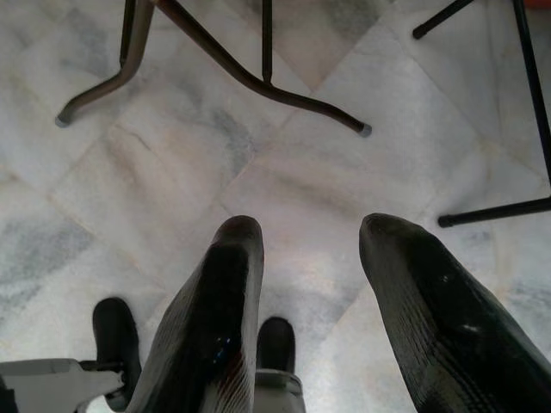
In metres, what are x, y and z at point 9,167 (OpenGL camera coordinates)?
(-0.553, 0.077, -0.718)

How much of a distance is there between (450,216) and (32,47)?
3.256 feet

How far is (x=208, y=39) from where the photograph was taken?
46.1 centimetres

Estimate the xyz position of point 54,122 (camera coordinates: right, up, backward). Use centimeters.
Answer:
(-47.4, 17.5, -74.0)

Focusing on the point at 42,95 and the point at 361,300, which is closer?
the point at 361,300

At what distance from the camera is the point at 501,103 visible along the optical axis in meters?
0.752

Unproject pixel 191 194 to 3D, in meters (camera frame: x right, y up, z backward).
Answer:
(-0.170, 0.021, -0.698)

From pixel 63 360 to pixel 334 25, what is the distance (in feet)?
2.628

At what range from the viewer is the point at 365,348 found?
636 mm

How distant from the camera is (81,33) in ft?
2.633

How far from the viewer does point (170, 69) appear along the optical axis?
0.758 meters

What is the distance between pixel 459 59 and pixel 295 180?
1.542 ft

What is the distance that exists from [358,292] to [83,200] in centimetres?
57.4

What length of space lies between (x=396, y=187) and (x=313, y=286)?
0.849 feet

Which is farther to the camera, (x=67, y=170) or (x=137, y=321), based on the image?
(x=67, y=170)

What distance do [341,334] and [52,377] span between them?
0.450 m

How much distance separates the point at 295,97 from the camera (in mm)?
599

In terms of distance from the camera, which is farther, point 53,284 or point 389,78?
point 389,78

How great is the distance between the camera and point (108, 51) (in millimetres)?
780

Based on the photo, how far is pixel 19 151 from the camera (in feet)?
2.380

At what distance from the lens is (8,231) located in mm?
689
